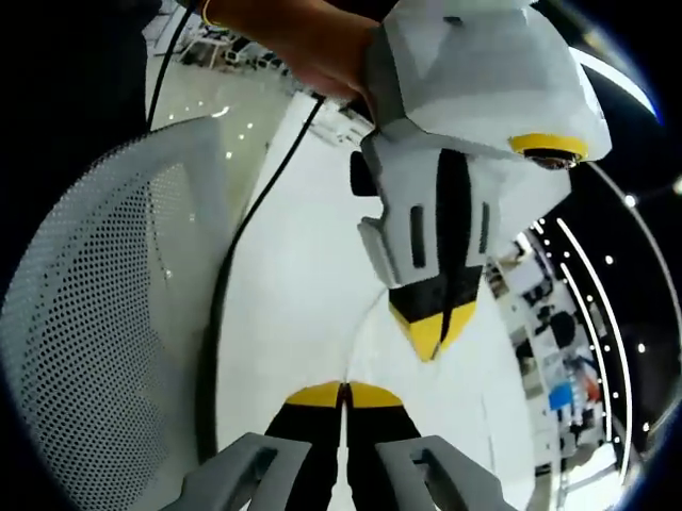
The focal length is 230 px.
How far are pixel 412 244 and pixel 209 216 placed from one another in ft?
0.682

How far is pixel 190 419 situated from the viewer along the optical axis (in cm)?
13.1

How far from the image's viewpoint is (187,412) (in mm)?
132

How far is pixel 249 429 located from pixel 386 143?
0.234 m

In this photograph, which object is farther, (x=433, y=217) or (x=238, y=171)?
(x=238, y=171)

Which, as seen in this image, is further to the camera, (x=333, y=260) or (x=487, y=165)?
(x=333, y=260)

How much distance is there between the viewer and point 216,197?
0.210 metres

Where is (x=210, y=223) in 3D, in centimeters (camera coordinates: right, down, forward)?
(-14.1, -5.1, 20.9)

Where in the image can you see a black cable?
[252,214]

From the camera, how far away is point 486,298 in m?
0.900

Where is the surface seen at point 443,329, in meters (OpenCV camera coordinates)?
(0.061, 0.035, 0.123)

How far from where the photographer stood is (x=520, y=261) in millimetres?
1828

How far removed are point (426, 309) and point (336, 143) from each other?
823 millimetres

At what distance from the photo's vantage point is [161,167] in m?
0.113

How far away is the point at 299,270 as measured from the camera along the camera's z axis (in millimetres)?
308

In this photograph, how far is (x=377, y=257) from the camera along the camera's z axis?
0.326ft

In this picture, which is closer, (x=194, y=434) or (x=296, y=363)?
(x=194, y=434)

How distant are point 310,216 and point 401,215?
1.069 ft
